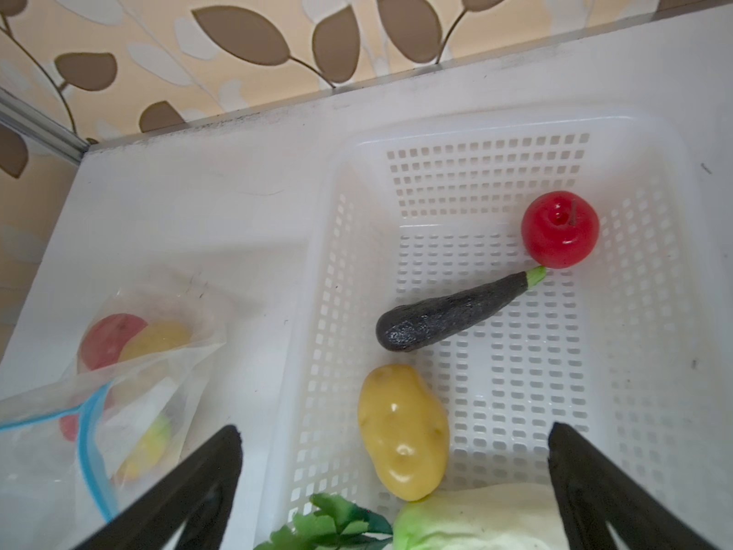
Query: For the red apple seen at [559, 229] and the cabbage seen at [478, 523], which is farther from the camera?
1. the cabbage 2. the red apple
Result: 2
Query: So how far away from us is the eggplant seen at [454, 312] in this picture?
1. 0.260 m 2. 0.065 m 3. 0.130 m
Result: 1
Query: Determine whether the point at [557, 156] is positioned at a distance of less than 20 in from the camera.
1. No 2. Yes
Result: 2
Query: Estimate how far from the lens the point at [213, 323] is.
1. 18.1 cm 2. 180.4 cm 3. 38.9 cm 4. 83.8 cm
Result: 3
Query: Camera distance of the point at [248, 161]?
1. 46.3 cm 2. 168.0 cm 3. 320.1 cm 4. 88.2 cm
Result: 1
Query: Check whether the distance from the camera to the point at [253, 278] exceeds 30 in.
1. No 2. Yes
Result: 1
